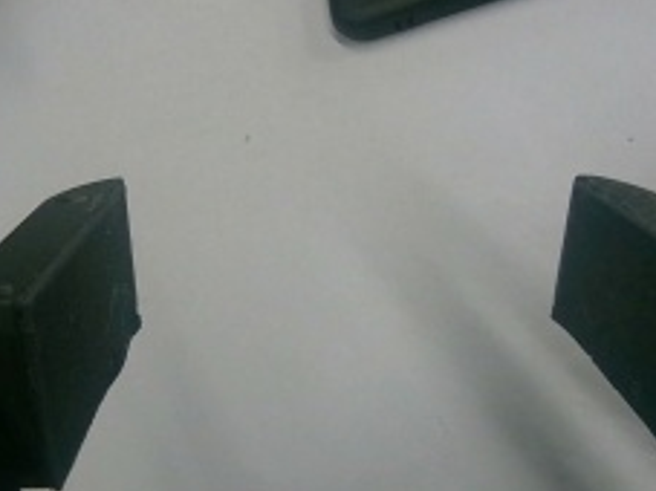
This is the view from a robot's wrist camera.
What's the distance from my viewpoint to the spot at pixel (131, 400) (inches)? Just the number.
6.9

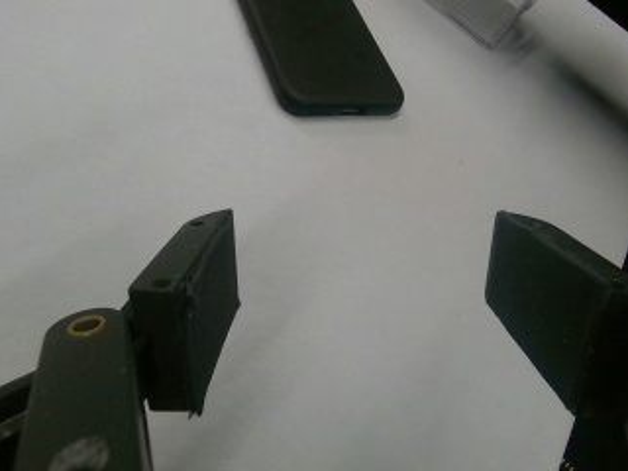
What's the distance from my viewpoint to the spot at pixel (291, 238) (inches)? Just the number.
7.2

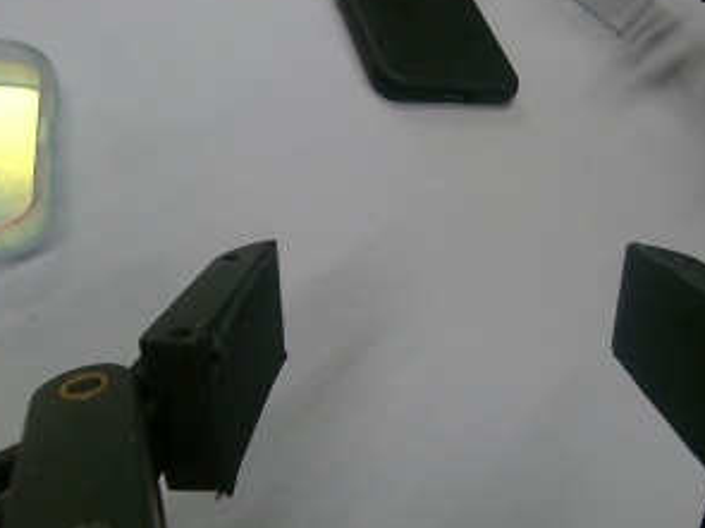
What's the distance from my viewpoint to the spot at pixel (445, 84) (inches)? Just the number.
8.9

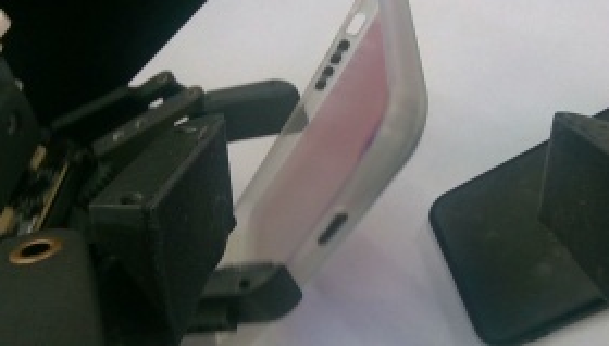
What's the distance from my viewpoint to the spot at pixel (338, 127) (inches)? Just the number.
5.8

